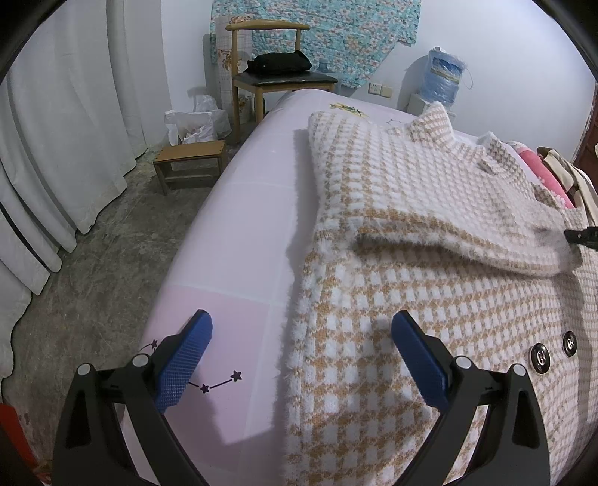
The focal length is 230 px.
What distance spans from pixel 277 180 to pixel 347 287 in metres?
0.110

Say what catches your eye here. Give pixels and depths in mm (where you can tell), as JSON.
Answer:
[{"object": "low stool", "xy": [191, 157], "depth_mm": 746}, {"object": "water dispenser", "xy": [443, 80]}, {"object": "wooden chair", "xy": [269, 75], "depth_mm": 765}, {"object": "lilac bed sheet", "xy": [243, 232], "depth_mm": 148}, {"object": "beige-and-white checked coat", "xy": [411, 299], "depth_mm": 115}]

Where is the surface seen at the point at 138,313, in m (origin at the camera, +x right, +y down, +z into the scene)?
(-0.489, 0.189, 0.560)

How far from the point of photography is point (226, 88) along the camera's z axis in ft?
3.689

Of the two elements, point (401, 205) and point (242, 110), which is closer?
point (401, 205)

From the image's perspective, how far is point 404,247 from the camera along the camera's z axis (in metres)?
0.136

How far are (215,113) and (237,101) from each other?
0.195m

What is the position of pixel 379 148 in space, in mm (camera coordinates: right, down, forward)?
(74, -94, 185)

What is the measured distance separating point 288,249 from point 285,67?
991 millimetres

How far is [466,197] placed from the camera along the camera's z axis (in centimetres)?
18.2

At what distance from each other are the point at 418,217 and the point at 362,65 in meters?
1.546

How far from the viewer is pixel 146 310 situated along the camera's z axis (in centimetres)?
57.1

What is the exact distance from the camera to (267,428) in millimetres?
83

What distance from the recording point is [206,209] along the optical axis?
16.2cm

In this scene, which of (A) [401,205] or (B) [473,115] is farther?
(B) [473,115]

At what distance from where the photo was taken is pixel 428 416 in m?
0.078

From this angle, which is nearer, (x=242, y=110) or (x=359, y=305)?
(x=359, y=305)

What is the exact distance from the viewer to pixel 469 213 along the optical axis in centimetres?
16.6
